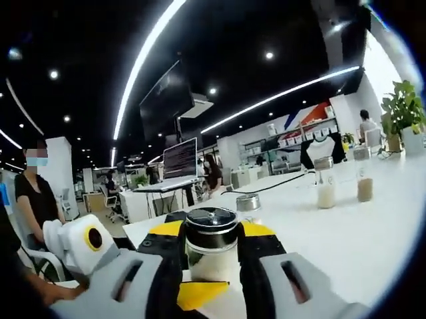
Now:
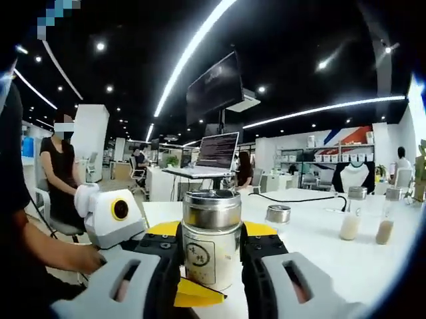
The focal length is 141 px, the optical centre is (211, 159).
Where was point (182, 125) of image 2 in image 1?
[142, 143]
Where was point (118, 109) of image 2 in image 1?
[79, 138]
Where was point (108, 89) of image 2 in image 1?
[66, 119]
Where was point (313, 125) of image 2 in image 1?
[271, 114]
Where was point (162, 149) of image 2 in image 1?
[129, 170]
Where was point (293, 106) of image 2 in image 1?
[248, 100]
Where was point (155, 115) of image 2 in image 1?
[114, 138]
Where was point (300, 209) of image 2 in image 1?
[273, 194]
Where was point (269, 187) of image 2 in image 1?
[241, 182]
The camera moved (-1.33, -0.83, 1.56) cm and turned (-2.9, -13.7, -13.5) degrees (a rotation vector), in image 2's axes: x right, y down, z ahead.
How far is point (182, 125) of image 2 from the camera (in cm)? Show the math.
In image 1: (142, 143)
Lens distortion: too large to triangulate
Depth ≈ 588.4 cm
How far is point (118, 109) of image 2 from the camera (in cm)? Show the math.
In image 1: (79, 138)
Lens distortion: too large to triangulate
Depth ≈ 426.1 cm
